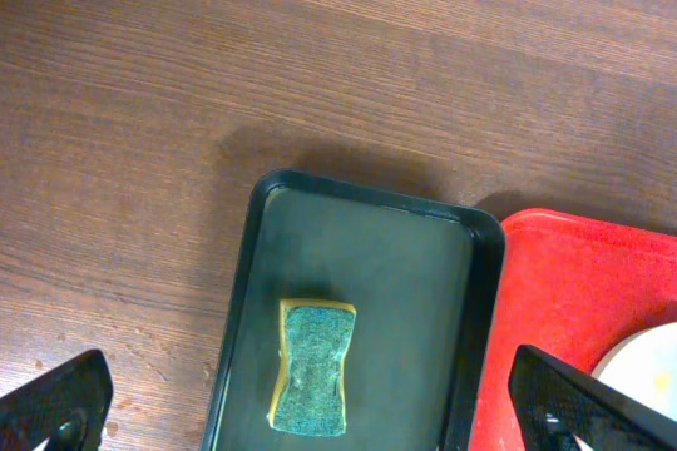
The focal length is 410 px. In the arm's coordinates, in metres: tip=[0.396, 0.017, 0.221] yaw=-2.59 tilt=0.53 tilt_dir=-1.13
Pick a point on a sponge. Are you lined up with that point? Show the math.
Sponge: at (316, 321)
Spot straight below the gripper: (293, 290)
Gap right in the picture: about 0.016 m
Gap up in the picture: about -0.020 m
Picture right, in the arm's axes = (cos(yaw), sin(yaw)) = (cos(-2.59), sin(-2.59)) = (-0.852, -0.524)
Picture up, in the arm's axes = (-sin(yaw), cos(yaw)) = (0.524, -0.852)
Move = gap right * picture right + gap up * picture up = 0.016 * (-0.852, -0.524) + (-0.020) * (0.524, -0.852) = (-0.024, 0.009) m
New position = tip + move = (0.396, 0.017) + (-0.024, 0.009) = (0.372, 0.026) m
Distance to move = sqrt((-0.024)^2 + 0.009^2) = 0.026 m
Lined up (within 0.02 m)? 0.026 >= 0.02, so no
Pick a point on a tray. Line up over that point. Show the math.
Tray: at (396, 254)
Spot straight below the gripper: (293, 290)
Gap right in the picture: about 0.082 m
Gap up in the picture: about 0.029 m
Picture right, in the arm's axes = (cos(yaw), sin(yaw)) = (cos(-2.59), sin(-2.59)) = (-0.852, -0.524)
Picture up, in the arm's axes = (-sin(yaw), cos(yaw)) = (0.524, -0.852)
Move = gap right * picture right + gap up * picture up = 0.082 * (-0.852, -0.524) + 0.029 * (0.524, -0.852) = (-0.055, -0.068) m
New position = tip + move = (0.396, 0.017) + (-0.055, -0.068) = (0.341, -0.051) m
Distance to move = sqrt((-0.055)^2 + (-0.068)^2) = 0.087 m
Lined up before moving (within 0.02 m)? 0.087 >= 0.02, so no
